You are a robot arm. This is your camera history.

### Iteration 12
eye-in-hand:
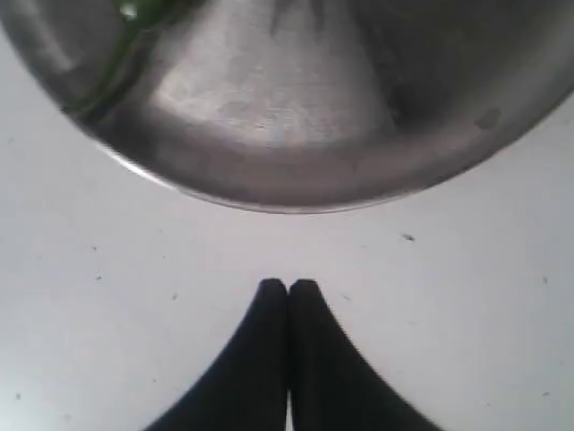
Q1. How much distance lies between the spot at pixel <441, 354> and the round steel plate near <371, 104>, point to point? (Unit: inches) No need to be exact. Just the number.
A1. 5

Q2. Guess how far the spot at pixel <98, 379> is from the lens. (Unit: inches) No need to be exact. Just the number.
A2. 11

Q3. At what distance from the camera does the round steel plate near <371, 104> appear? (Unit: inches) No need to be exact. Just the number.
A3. 9


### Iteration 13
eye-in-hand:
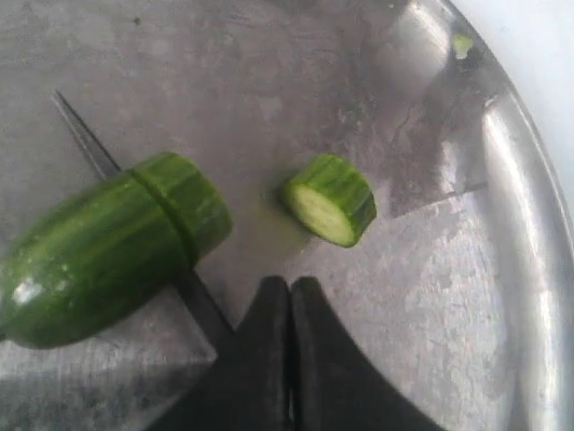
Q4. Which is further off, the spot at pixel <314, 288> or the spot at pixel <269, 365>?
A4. spot at pixel <314, 288>

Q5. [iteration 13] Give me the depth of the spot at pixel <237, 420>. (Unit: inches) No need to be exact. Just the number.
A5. 3

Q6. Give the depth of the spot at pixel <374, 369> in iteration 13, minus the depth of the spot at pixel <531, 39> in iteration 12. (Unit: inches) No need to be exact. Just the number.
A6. -5

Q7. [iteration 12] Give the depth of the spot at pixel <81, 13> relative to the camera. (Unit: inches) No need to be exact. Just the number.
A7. 9

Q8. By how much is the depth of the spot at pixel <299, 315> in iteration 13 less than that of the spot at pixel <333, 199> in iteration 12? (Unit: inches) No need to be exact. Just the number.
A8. 5

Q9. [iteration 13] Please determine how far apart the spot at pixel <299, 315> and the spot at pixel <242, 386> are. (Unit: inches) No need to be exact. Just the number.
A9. 1

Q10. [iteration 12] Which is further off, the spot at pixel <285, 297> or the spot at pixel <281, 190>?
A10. spot at pixel <281, 190>

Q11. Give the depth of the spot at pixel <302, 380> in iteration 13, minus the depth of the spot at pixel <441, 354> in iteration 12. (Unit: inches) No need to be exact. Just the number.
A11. -7

